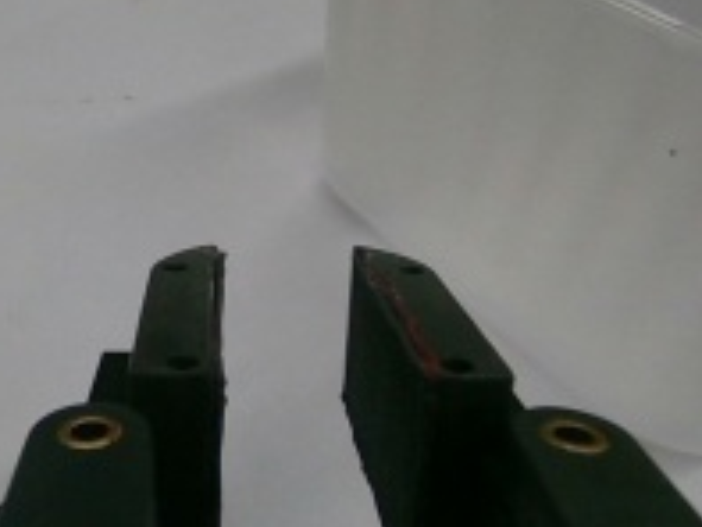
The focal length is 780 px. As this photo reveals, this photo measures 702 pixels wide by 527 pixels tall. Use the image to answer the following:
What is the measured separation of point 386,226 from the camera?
0.21m

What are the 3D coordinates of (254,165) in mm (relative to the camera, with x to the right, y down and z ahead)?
(-30, -30, 235)

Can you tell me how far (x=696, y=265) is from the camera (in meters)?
0.15

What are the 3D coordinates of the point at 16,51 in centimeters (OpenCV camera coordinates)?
(-11.9, -7.6, 25.9)

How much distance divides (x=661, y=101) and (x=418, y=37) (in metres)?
0.05

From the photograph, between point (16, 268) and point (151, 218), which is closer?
point (16, 268)

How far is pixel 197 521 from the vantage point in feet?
0.25

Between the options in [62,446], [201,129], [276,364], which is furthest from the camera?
[201,129]

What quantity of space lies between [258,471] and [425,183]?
0.257ft

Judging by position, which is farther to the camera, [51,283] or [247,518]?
[51,283]

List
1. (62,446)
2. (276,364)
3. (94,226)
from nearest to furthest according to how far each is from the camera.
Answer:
(62,446), (276,364), (94,226)

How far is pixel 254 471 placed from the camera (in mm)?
164

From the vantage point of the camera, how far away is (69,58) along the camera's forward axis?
0.854 ft

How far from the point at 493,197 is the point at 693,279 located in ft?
0.14

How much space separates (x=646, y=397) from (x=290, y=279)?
86mm

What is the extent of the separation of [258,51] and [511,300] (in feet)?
0.47

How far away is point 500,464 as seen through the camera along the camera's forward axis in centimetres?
7.7

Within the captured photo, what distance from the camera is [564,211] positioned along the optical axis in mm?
164

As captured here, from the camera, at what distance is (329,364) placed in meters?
0.19

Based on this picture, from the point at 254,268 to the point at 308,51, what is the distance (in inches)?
4.50

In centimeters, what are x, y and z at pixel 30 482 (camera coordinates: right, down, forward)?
(-2.6, 1.8, 5.9)

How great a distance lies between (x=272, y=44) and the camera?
285 mm

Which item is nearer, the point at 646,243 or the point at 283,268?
the point at 646,243
